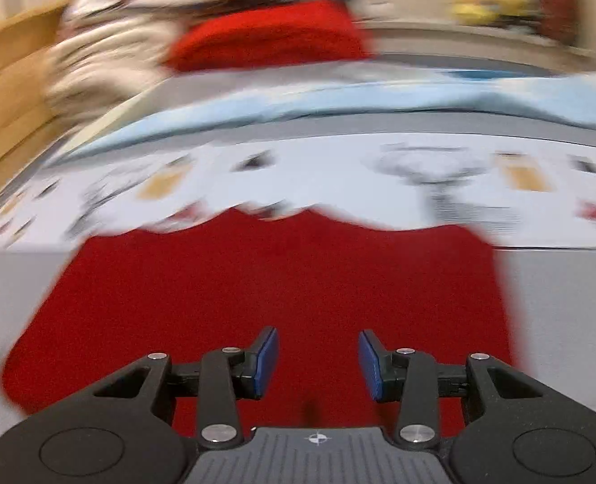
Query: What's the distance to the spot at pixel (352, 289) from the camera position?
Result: 12.9in
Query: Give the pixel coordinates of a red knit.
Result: (277, 297)
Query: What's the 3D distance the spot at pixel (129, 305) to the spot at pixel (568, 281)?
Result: 20.0in
